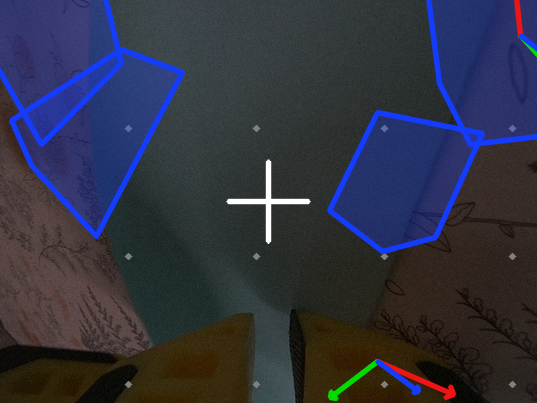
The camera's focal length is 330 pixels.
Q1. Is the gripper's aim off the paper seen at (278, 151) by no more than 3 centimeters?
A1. no

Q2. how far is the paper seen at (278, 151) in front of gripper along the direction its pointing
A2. approx. 0.7 centimeters

